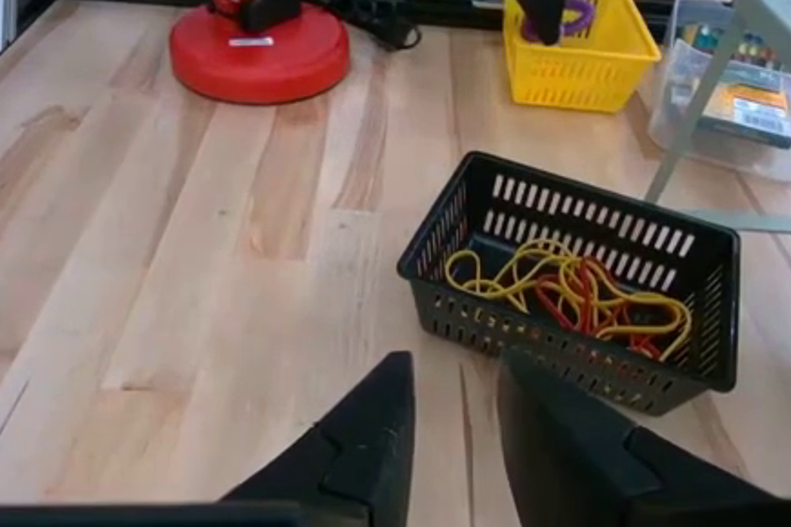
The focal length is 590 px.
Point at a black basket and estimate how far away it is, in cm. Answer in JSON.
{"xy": [506, 204], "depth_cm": 35.1}
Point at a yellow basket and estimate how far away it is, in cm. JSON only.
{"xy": [579, 75], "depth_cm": 45.6}
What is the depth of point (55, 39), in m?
0.501
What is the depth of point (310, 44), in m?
0.474
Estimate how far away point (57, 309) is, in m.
0.309
